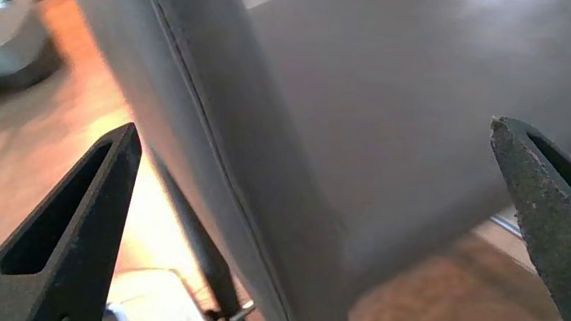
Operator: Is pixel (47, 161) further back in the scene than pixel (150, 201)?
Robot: yes
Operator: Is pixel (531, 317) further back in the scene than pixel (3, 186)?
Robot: no
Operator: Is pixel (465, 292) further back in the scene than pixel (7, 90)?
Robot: no
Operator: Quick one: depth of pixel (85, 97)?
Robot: about 1.70 m
